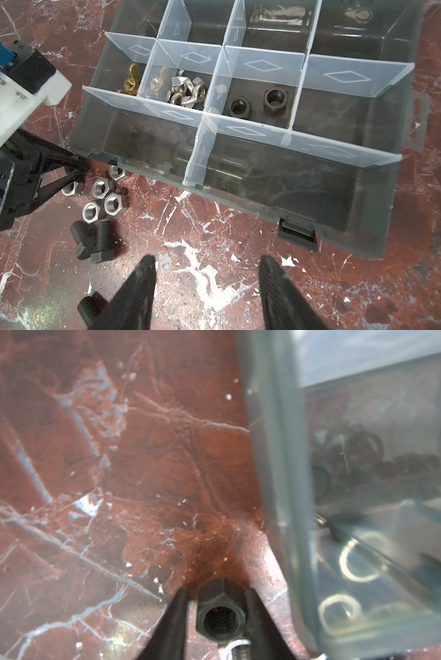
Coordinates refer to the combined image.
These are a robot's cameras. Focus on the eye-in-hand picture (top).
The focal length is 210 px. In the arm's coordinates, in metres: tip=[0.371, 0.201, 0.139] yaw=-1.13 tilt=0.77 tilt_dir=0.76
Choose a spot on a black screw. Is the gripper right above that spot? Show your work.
Black screw: at (90, 307)
Where the gripper would land: (239, 230)
Offset right in the image ≈ -0.163 m
Offset up in the image ≈ -0.076 m
Image right, in the arm's axes = (cos(yaw), sin(yaw)) = (cos(-1.13), sin(-1.13)) = (0.427, -0.904)
Image up, in the arm's axes = (-sin(yaw), cos(yaw)) = (0.904, 0.427)
Move = offset right × image right + offset up × image up = -0.163 × (0.427, -0.904) + (-0.076) × (0.904, 0.427) = (-0.138, 0.115) m
Goal = tip + move = (0.371, 0.201) + (-0.138, 0.115) = (0.233, 0.316) m
Length of the move = √((-0.138)² + 0.115²) = 0.180 m
Lined up (within 0.02 m)? 0.180 ≥ 0.02, so no
